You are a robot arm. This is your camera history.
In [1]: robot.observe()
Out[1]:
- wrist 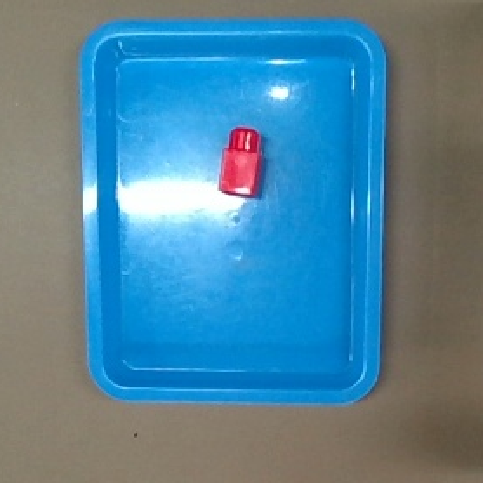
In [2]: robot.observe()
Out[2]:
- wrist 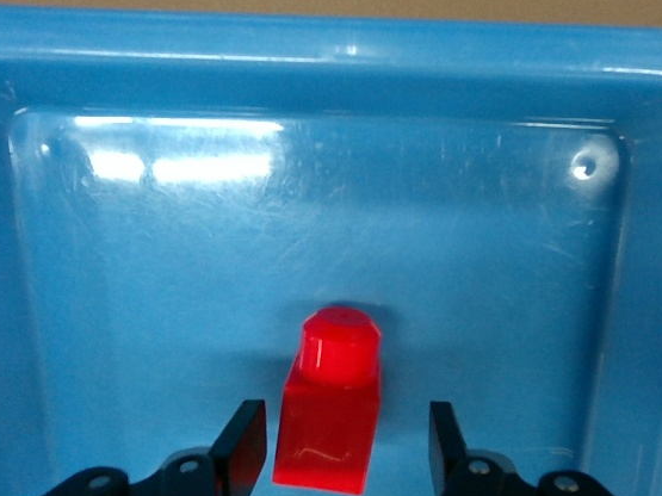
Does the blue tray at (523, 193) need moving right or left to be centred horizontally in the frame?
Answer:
left
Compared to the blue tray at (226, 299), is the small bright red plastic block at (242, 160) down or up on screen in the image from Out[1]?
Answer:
up
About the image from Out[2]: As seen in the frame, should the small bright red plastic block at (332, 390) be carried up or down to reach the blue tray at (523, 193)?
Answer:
up
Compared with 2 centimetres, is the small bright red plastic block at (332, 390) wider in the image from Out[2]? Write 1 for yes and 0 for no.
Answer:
1
